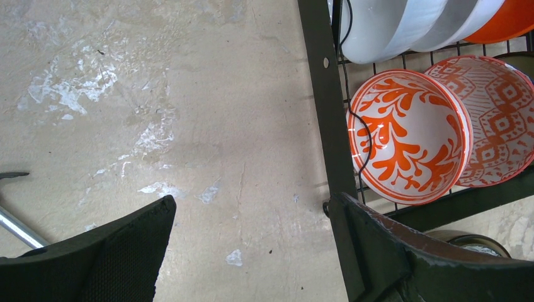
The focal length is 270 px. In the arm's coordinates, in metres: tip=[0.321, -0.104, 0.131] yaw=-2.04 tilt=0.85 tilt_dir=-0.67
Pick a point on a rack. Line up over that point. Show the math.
Rack: pixel (462, 204)
Where the gripper would land: (234, 179)
Offset right in the picture ≈ 0.221 m
Offset up in the picture ≈ -0.024 m
Picture right, in the arm's axes = (cos(yaw), sin(yaw)) = (cos(-2.04), sin(-2.04)) = (-0.452, -0.892)
Picture up, in the arm's axes = (-sin(yaw), cos(yaw)) = (0.892, -0.452)
Move = offset right * picture right + offset up * picture up = 0.221 * (-0.452, -0.892) + (-0.024) * (0.892, -0.452) = (-0.121, -0.186) m
Goal = tip + move = (0.321, -0.104) + (-0.121, -0.186) = (0.200, -0.290) m
Length of the move = sqrt((-0.121)^2 + (-0.186)^2) = 0.222 m
Lined up before the move (within 0.02 m)? 0.222 >= 0.02, so no
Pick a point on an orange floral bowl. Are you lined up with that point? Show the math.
Orange floral bowl: pixel (410, 110)
Where the gripper would land: (234, 179)
Offset right in the picture ≈ 0.158 m
Offset up in the picture ≈ 0.067 m
Picture right, in the arm's axes = (cos(yaw), sin(yaw)) = (cos(-2.04), sin(-2.04)) = (-0.452, -0.892)
Picture up, in the arm's axes = (-sin(yaw), cos(yaw)) = (0.892, -0.452)
Move = offset right * picture right + offset up * picture up = 0.158 * (-0.452, -0.892) + 0.067 * (0.892, -0.452) = (-0.012, -0.171) m
Goal = tip + move = (0.321, -0.104) + (-0.012, -0.171) = (0.309, -0.275) m
Length of the move = sqrt((-0.012)^2 + (-0.171)^2) = 0.171 m
Lined up (within 0.02 m)? 0.171 >= 0.02, so no
